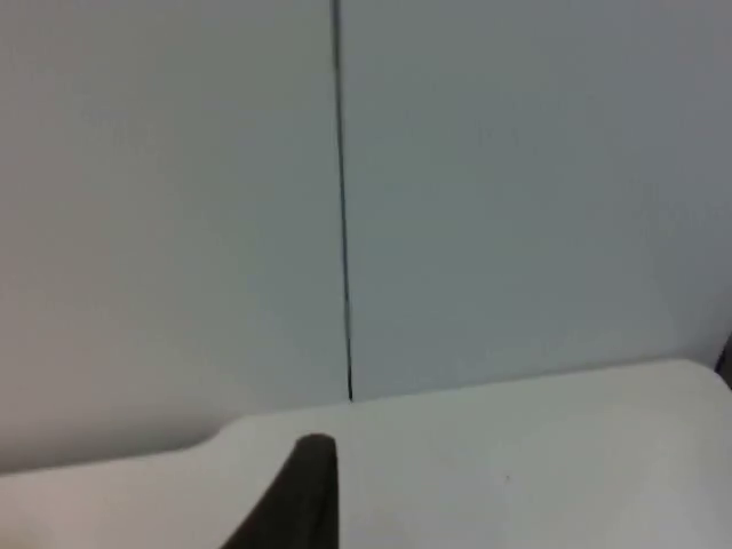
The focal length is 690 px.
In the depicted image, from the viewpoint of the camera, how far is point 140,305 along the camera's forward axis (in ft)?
1.86

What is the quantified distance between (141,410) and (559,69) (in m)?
0.46

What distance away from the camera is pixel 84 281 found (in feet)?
1.78

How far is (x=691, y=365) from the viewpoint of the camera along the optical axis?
72.5cm

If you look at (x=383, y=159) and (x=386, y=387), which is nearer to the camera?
(x=383, y=159)

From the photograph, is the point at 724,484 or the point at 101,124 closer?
the point at 101,124

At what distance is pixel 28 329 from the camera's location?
22.33 inches

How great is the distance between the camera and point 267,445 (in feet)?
2.18

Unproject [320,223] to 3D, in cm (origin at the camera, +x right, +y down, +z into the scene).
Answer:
(-3.4, -5.5, 54.0)

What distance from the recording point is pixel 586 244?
1.975ft

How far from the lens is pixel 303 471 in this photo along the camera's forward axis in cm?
9.7

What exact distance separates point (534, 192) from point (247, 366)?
29.5 cm

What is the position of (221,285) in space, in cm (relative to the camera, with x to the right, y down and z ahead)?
(-11.6, -0.7, 56.6)

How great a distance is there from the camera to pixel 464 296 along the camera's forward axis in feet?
2.04

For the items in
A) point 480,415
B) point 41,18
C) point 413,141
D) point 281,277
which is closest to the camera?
point 41,18

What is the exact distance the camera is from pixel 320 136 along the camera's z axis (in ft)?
1.60

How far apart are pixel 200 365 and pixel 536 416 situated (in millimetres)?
324

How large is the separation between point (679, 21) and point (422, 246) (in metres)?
0.24

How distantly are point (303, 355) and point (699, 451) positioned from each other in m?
0.37

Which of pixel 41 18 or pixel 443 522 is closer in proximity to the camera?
pixel 41 18

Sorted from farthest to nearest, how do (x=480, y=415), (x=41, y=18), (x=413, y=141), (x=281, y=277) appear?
(x=480, y=415)
(x=281, y=277)
(x=413, y=141)
(x=41, y=18)

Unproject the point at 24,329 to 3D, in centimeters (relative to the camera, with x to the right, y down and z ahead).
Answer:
(-27.4, 2.9, 56.7)

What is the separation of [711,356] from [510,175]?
36.7 cm
